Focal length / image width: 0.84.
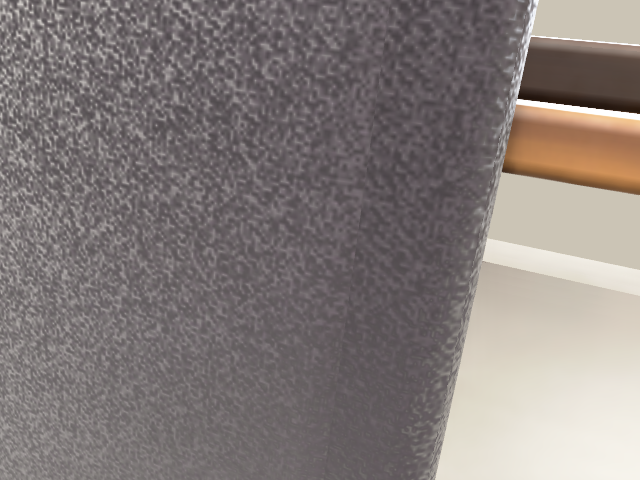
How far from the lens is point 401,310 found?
1.049 ft

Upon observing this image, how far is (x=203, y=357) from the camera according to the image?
0.38 metres

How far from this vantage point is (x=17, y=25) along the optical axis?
1.216 ft

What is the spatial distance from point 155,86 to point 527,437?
1.439 ft

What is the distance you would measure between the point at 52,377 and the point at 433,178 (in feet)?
1.16

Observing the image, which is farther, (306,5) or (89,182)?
(89,182)

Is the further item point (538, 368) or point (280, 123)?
point (538, 368)

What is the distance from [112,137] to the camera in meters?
0.36

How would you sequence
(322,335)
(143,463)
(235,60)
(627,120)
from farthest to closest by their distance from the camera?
(143,463) > (322,335) > (235,60) > (627,120)

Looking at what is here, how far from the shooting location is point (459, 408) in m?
0.52

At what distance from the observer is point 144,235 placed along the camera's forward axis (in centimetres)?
37.3

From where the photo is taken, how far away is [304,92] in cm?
30.4

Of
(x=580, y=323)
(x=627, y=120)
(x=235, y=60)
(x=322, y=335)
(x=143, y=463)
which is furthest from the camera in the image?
(x=580, y=323)

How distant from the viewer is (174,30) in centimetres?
32.6

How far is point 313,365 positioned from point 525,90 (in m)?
0.25

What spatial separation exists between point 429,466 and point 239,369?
141 millimetres

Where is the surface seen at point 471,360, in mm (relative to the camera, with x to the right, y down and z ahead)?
(141, 112, 506)

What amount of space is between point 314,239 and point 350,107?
3.14 inches

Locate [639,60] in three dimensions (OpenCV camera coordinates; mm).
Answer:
(215, -121, 365)

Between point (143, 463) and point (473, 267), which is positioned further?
point (143, 463)

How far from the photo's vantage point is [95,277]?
1.314 ft

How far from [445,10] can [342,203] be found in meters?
0.11

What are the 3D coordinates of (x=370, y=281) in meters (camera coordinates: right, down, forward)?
(0.030, 0.025, 0.323)
